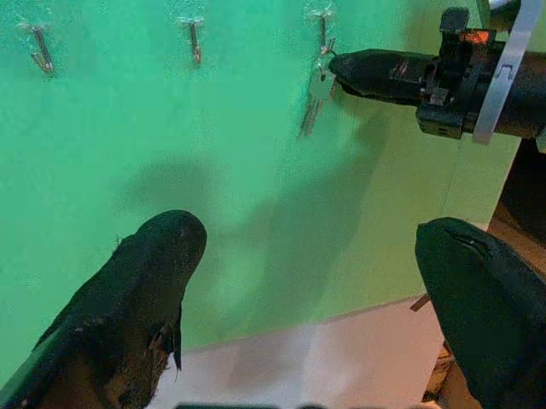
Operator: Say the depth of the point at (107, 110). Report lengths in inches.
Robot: 9.3 inches
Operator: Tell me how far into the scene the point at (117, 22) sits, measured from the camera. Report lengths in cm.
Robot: 21.4 centimetres
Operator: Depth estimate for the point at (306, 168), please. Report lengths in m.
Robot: 0.305 metres
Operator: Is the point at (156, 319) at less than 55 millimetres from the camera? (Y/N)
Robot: N
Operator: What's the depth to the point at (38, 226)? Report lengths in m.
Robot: 0.260 metres
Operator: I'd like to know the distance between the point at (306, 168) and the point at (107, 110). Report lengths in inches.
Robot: 6.3 inches
